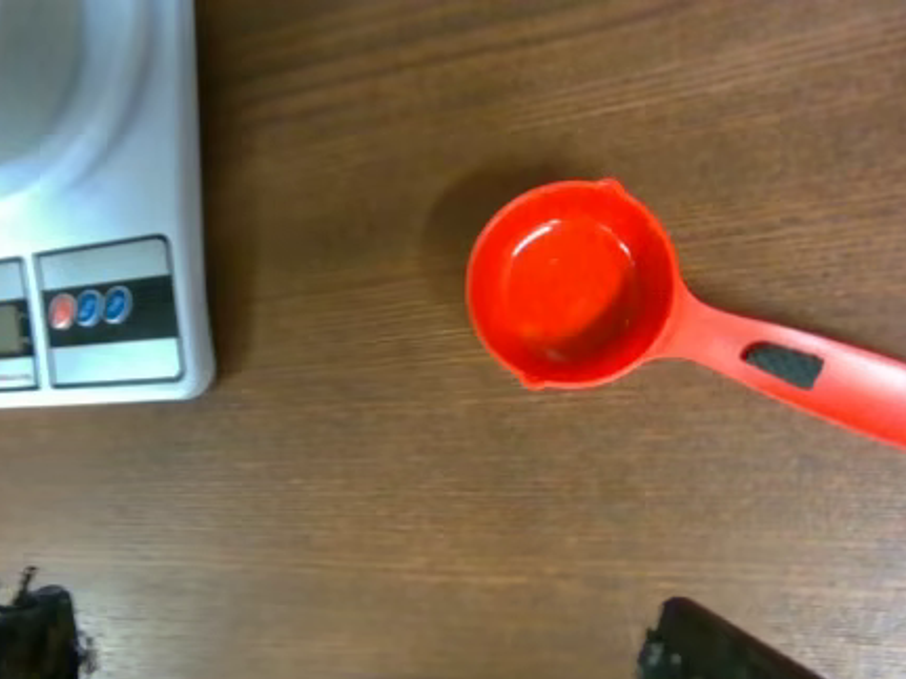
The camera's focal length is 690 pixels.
Sideways distance, fingertips to the red plastic scoop? Answer: 66 mm to the right
In order to align with the scale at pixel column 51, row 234, should the arm translate left or right? Answer: left
Tell me how much farther the gripper must advance to line up with the red plastic scoop. Answer: 134 mm
How far does the hand have to reach forward to get level with the scale? Answer: 201 mm
